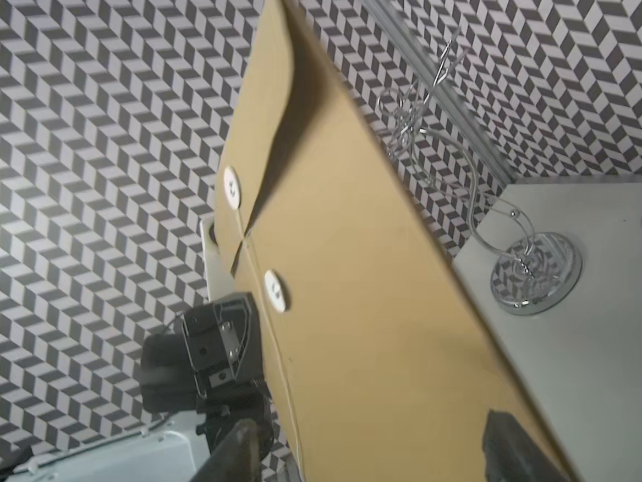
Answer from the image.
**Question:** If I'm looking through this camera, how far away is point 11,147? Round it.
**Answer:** 57 centimeters

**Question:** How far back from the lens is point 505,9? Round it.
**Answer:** 51 centimeters

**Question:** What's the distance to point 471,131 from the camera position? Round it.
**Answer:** 77 centimeters

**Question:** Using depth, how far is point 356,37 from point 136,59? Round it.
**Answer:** 39 centimeters

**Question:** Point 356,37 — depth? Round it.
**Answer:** 69 centimeters

